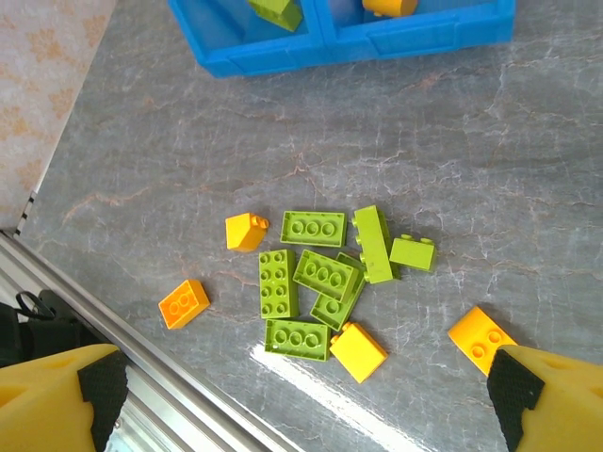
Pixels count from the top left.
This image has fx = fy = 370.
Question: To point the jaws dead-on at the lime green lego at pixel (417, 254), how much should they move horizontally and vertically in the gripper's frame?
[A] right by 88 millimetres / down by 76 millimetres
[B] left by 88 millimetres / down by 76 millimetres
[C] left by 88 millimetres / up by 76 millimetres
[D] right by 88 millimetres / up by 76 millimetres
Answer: [A]

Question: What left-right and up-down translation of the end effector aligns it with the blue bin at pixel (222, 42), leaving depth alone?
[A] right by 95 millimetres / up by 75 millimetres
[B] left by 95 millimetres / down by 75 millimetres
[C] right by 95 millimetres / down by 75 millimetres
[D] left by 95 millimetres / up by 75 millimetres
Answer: [D]

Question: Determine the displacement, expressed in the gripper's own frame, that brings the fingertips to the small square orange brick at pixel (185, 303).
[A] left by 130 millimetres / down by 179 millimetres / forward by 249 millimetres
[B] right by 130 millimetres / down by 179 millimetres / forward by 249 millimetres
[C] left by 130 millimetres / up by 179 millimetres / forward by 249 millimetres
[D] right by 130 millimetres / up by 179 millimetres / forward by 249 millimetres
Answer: [A]

